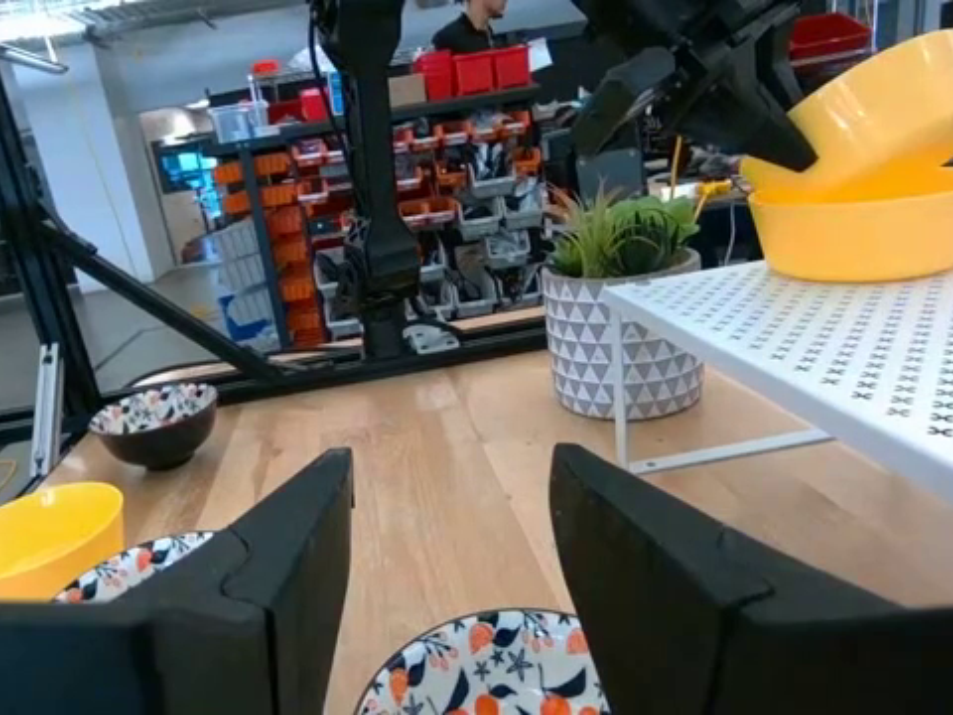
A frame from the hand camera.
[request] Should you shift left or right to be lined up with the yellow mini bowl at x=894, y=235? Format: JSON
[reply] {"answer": "right"}
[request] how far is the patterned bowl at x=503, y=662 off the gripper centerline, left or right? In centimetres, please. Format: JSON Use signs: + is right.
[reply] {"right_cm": 3.8}
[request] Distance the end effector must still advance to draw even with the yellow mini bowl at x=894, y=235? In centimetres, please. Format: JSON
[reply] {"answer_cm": 24.7}
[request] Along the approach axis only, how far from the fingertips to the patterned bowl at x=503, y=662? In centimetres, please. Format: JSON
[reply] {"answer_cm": 11.0}
